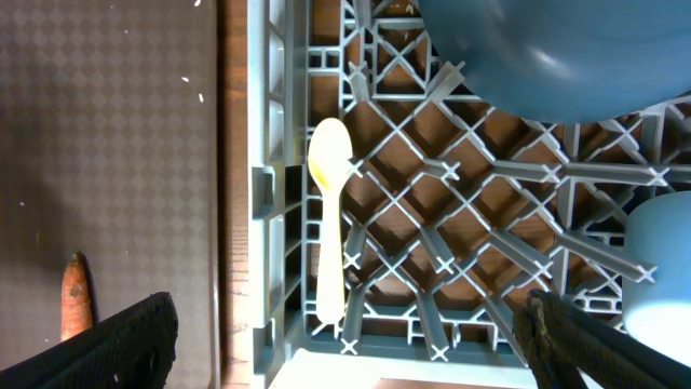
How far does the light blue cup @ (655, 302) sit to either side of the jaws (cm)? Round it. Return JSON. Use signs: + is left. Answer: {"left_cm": -16}
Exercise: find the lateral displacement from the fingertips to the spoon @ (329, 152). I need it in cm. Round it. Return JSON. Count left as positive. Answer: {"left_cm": 1}
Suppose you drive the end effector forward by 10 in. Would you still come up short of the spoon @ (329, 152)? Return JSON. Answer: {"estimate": false}
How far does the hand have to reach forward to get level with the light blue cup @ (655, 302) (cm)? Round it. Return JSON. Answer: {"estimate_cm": 7}
